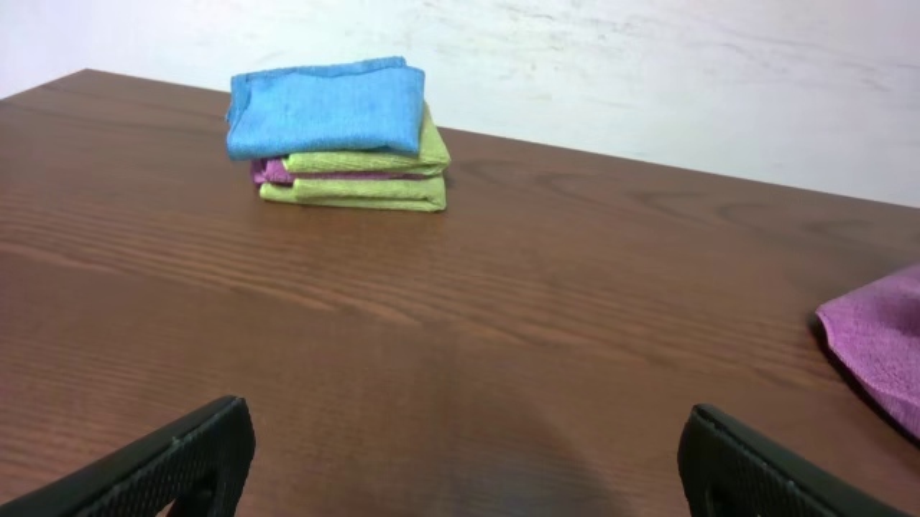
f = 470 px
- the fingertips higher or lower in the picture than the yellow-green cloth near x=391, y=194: lower
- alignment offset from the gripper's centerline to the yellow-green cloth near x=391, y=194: 0.066m to the left and 0.063m down
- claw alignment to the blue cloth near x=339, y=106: 0.108m to the left and 0.013m up
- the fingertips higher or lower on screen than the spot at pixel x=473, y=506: higher
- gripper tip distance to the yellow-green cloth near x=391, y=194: 0.353m
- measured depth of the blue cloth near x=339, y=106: 0.408m
